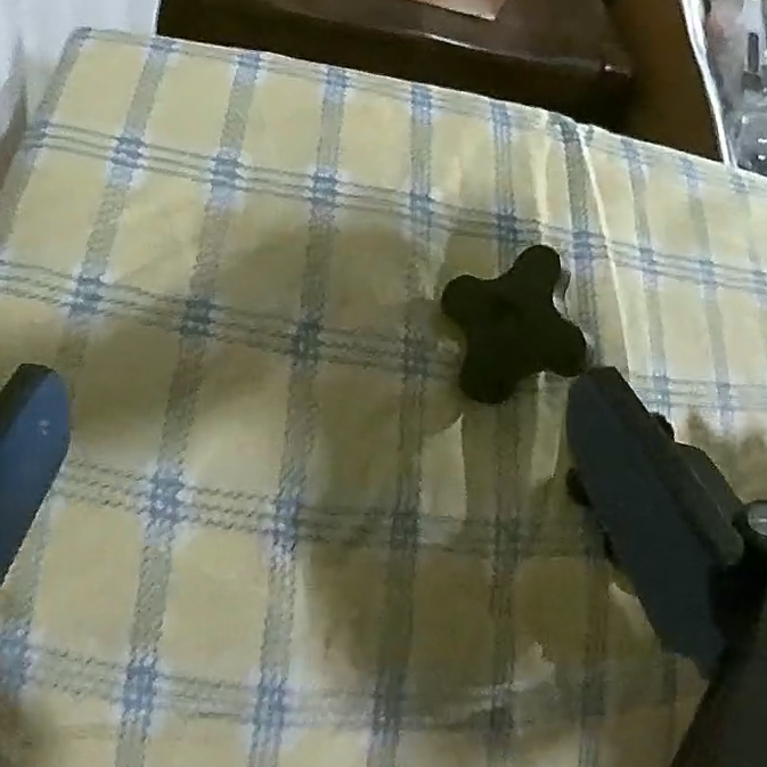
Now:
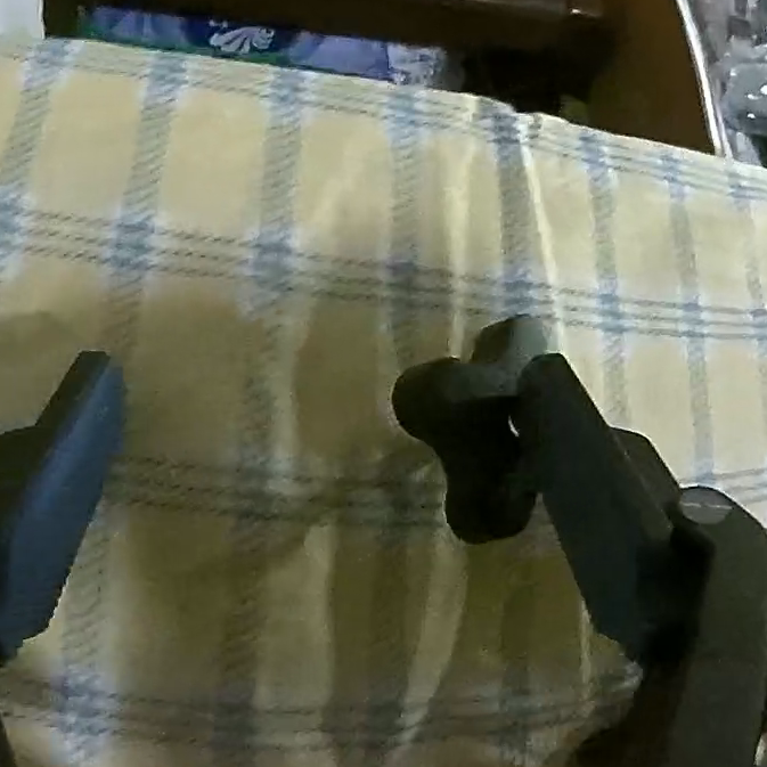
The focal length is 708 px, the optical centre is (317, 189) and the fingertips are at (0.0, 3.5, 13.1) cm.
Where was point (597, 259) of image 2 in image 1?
[636, 223]
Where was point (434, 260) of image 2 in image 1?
[526, 213]
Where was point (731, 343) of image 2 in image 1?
[737, 292]
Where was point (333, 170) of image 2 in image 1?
[455, 155]
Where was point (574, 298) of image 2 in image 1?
[622, 247]
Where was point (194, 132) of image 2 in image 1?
[359, 122]
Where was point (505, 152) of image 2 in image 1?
[570, 147]
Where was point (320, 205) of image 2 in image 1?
[449, 175]
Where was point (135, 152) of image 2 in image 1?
[320, 132]
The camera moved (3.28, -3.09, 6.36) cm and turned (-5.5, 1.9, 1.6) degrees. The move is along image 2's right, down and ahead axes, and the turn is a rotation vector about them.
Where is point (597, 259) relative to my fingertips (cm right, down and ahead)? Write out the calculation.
Same point in image 1: (636, 223)
Lens distortion: large, but it has little effect on this depth
With the camera's turn undone = (636, 223) rotated by (5.5, -1.9, -1.6) degrees = (608, 147)
Disparity in y = 147 − 259 = -112 px
Pixels from centre = 147 − 189 = -42 px
Depth = (focal length × move down − pixels from centre × move ahead) / disparity = (708 × (-3.09) − (-42) × 6.36) / (-112) = (-2187.72 − (-267.12)) / (-112) = -1920.6 / (-112) = 17.1 cm
Right of the camera ≈ 7.2 cm
Down from the camera ≈ 1.8 cm
From the fingertips = (right, down, depth) − fingertips = (7.2, 1.8, 17.1) − (0.0, 3.5, 13.1) = (7.2, -1.7, 4.0) cm
Between the fingers? no
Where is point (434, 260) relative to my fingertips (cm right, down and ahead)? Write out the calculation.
Same point in image 1: (526, 213)
Lens distortion: small
With the camera's turn undone = (526, 213) rotated by (5.5, -1.9, -1.6) degrees = (501, 140)
Disparity in y = 140 − 260 = -120 px
Pixels from centre = 140 − 189 = -49 px
Depth = (focal length × move down − pixels from centre × move ahead) / disparity = (708 × (-3.09) − (-49) × 6.36) / (-120) = (-2187.72 − (-311.64)) / (-120) = -1876.08 / (-120) = 15.6 cm
Right of the camera = (x − centre x) × depth / focal length = (434 − 317) × 15.6 / 708 = 2.6 cm
Down from the camera = (y − centre y) × depth / focal length = (260 − 189) × 15.6 / 708 = 1.6 cm
From the fingertips = (right, down, depth) − fingertips = (2.6, 1.6, 15.6) − (0.0, 3.5, 13.1) = (2.6, -1.9, 2.5) cm
Between the fingers? no
